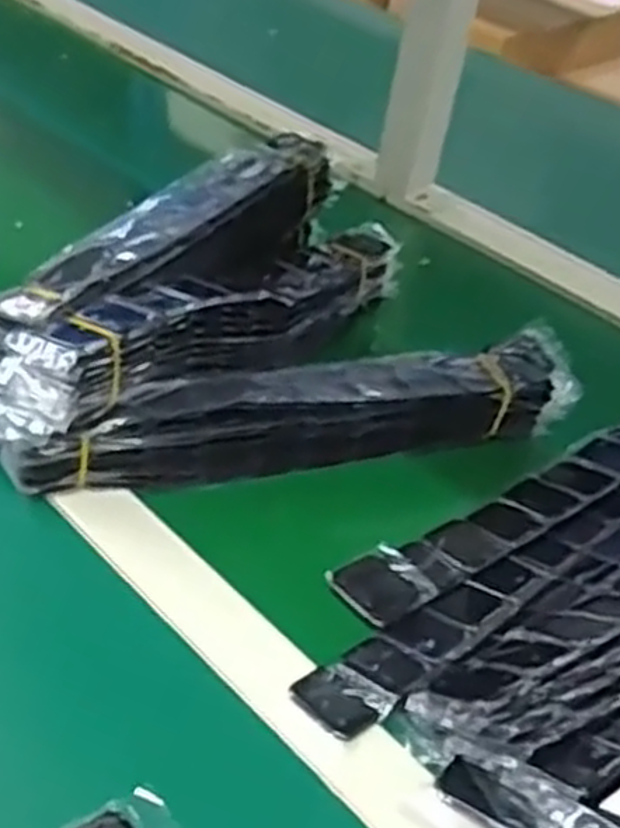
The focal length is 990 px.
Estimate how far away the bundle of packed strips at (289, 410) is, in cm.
59.7
